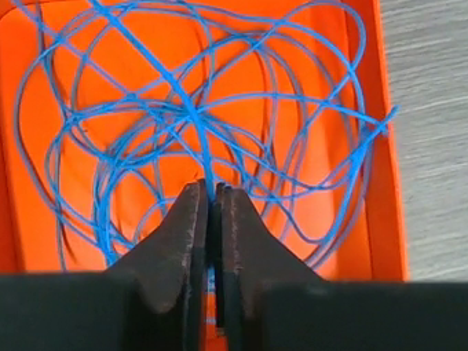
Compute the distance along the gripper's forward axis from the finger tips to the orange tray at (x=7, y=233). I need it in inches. 2.0
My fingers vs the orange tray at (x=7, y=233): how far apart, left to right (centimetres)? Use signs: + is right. -10.6
